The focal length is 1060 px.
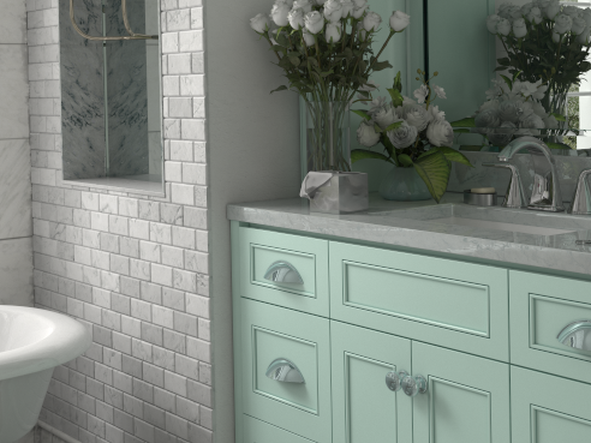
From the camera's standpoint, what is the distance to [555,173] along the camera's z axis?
9.63ft

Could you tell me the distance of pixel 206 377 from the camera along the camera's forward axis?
326 centimetres

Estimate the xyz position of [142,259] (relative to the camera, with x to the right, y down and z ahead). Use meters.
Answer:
(-0.50, 0.13, 3.50)

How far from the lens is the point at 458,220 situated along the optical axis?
3.16m

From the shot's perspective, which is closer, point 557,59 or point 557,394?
point 557,394

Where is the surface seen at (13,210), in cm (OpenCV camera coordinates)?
(-109, -4, 406)

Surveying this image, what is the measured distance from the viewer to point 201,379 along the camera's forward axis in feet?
10.8

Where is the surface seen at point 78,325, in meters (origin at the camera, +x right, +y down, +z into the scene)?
(-0.68, 0.33, 3.35)

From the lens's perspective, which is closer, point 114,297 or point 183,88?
point 183,88

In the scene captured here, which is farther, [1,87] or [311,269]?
[1,87]

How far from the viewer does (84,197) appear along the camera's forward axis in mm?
3765

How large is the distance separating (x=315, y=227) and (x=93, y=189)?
1.12m

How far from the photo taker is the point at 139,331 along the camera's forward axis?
139 inches

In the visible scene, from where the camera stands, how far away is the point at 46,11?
3.88 m

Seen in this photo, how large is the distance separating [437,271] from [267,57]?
40.1 inches

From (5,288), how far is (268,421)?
142 centimetres

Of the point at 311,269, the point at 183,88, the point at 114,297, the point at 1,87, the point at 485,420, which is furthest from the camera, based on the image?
the point at 1,87

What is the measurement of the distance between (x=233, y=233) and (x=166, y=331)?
43 cm

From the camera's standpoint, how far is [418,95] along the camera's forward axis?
126 inches

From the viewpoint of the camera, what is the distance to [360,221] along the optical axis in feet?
9.12

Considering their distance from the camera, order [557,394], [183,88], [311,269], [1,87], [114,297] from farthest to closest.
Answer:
1. [1,87]
2. [114,297]
3. [183,88]
4. [311,269]
5. [557,394]

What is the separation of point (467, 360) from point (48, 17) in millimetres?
2160

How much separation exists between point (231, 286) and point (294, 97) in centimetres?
62
